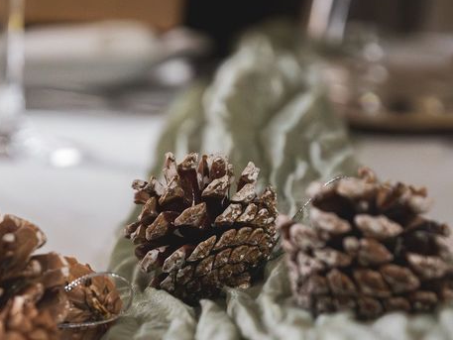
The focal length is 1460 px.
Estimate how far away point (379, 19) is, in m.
0.86
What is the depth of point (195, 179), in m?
0.48
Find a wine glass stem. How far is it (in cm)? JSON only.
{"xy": [8, 28], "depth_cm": 73.1}
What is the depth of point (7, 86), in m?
0.73
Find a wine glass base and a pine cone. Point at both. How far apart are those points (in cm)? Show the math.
Wine glass base: at (16, 147), depth ≈ 70.1 cm
Pine cone: at (202, 227), depth ≈ 47.8 cm
Gap across the image ≈ 8.2 cm
Depth gap = 70.1 - 47.8 = 22.3 cm
Distance = sqrt(gap across the image^2 + depth gap^2) = sqrt(8.2^2 + 22.3^2) = 23.8 cm
